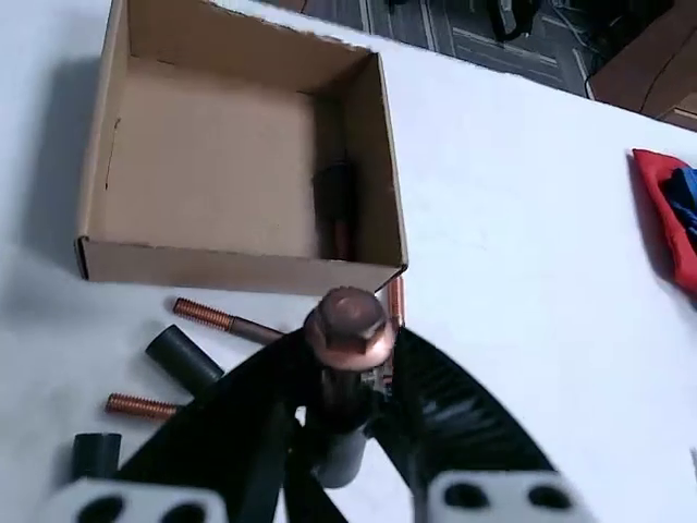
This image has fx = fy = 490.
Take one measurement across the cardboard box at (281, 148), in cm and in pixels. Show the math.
Actual size: about 15.3 cm
Edges: (90, 136), (393, 156)
Size in pixels = sqrt((393 - 90)^2 + (156 - 136)^2) = 304 px
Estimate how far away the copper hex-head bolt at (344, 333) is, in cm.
10.9
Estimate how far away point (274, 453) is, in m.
0.10
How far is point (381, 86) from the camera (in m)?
0.30
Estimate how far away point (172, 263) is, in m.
0.23
